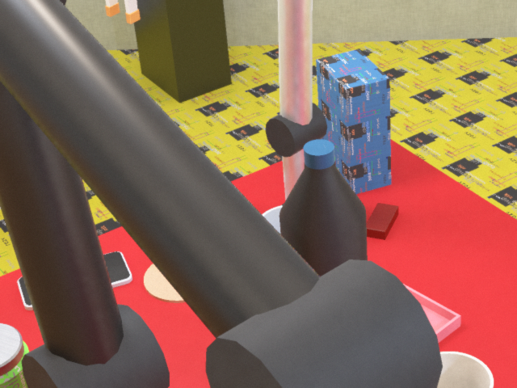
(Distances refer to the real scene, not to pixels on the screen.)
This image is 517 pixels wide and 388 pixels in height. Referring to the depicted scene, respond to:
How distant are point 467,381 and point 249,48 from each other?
2.997 metres

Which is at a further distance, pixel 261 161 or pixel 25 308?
pixel 261 161

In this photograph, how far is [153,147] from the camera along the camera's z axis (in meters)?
0.722

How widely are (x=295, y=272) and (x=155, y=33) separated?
311.6cm

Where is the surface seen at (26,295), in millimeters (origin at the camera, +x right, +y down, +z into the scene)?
(-297, 129, 1405)

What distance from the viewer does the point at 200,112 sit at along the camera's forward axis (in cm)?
368.3

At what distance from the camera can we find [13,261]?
3.066m

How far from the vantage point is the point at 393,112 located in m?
3.582

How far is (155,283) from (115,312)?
0.398 metres

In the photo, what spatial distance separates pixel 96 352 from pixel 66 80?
326 mm

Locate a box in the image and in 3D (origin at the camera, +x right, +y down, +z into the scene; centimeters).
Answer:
[356,118], at (13.2, -10.2, 148.3)

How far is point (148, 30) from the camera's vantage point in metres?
3.746

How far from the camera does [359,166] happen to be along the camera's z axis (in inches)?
60.09

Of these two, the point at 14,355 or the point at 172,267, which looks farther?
the point at 14,355

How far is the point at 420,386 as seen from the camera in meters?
0.649

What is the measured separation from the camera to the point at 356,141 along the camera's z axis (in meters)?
1.502

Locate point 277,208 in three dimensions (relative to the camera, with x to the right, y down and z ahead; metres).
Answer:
(0.023, 0.017, 1.352)

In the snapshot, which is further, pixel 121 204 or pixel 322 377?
pixel 121 204
